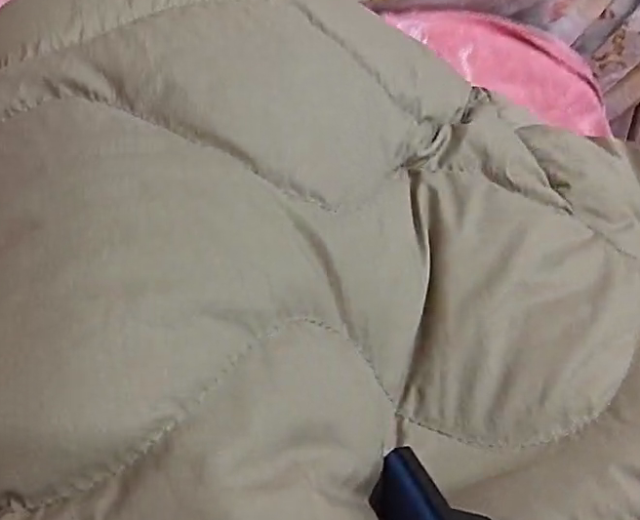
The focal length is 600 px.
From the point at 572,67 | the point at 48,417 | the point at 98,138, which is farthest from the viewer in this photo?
the point at 572,67

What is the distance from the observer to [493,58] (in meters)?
0.75

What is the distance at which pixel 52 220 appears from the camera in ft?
0.33

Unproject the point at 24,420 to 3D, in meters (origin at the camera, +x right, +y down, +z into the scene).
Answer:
(-0.043, 0.023, 0.078)

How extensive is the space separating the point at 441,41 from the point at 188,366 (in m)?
0.74

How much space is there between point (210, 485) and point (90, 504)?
1.8 centimetres

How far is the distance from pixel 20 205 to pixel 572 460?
5.61 inches

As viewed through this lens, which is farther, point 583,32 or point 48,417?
point 583,32

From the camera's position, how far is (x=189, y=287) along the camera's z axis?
0.324 feet

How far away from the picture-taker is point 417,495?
95 millimetres

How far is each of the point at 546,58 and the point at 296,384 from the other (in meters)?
0.82

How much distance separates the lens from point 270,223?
0.12m

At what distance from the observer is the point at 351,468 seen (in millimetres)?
99

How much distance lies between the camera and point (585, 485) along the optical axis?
0.13m

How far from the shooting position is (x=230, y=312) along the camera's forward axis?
0.331ft

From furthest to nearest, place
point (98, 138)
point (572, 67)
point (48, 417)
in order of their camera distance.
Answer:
point (572, 67), point (98, 138), point (48, 417)

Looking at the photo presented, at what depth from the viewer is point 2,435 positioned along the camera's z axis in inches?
3.03

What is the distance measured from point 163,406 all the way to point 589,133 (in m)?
0.87

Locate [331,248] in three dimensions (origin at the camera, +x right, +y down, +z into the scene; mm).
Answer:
(3, -3, 136)

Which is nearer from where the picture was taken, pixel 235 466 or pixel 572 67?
pixel 235 466

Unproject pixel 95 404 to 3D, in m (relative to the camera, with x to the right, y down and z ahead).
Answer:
(-0.032, 0.021, 0.080)

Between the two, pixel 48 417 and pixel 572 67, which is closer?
pixel 48 417
